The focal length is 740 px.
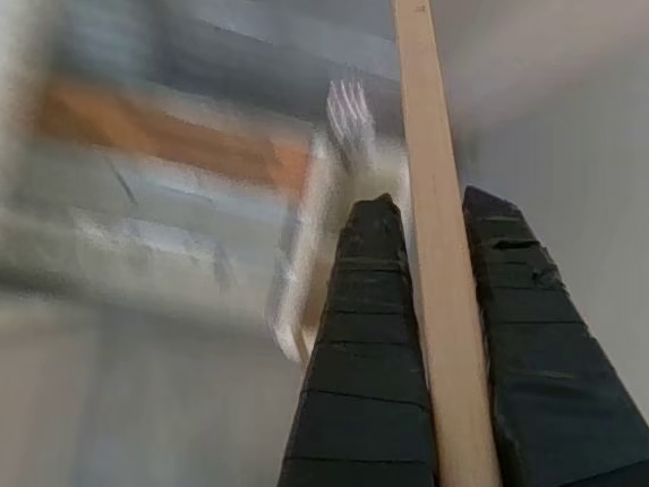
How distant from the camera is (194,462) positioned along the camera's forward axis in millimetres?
1038

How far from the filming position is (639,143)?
0.480m

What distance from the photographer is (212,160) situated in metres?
0.567

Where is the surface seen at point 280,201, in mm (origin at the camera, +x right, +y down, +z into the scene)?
(-33, -32, 567)

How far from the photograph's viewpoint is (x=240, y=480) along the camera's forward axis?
105.5cm

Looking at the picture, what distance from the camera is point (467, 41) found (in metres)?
0.727

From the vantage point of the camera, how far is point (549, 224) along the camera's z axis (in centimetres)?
57.9

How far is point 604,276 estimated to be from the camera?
18.96 inches

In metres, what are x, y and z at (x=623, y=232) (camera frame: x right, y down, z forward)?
(0.197, -0.007, 0.474)

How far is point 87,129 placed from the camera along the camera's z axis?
0.560m

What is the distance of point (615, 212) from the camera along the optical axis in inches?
19.28
